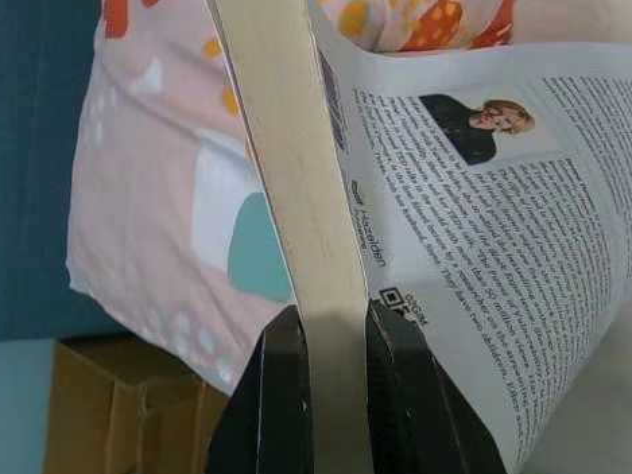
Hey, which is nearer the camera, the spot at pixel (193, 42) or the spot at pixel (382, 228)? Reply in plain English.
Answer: The spot at pixel (382, 228), it seems.
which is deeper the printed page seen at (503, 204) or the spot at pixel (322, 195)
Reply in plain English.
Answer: My answer is the printed page seen at (503, 204).
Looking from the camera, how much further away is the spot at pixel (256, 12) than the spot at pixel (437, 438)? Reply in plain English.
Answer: The gap is 37 millimeters.
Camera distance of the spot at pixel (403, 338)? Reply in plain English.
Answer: Approximately 89 millimeters.
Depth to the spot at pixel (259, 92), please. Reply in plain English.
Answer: The depth is 106 millimeters.
